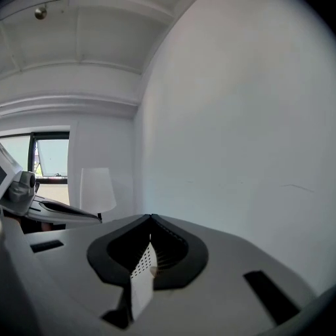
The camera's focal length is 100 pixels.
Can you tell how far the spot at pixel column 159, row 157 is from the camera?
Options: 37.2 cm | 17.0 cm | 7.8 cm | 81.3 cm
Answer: 81.3 cm
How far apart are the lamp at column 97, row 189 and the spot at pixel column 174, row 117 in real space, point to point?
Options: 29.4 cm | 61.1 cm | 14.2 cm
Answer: 61.1 cm
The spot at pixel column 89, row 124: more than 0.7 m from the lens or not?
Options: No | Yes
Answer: Yes
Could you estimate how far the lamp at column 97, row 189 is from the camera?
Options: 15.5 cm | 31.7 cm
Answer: 31.7 cm
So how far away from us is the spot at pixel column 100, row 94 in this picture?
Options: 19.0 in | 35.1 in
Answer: 35.1 in
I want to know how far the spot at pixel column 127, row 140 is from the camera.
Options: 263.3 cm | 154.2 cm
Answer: 154.2 cm
